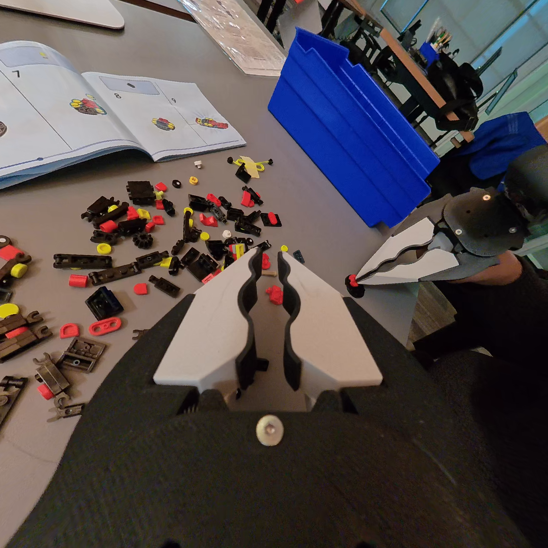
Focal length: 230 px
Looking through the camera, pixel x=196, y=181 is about 22.8 centimeters away.
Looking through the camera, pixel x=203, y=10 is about 41.5 centimeters away.
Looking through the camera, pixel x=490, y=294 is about 31.8 centimeters away.
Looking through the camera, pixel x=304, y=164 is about 37.0 centimeters away.
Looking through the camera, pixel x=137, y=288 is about 15.9 centimeters away.
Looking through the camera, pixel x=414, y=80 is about 128.3 centimeters away.
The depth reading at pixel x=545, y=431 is 19.4 centimeters.
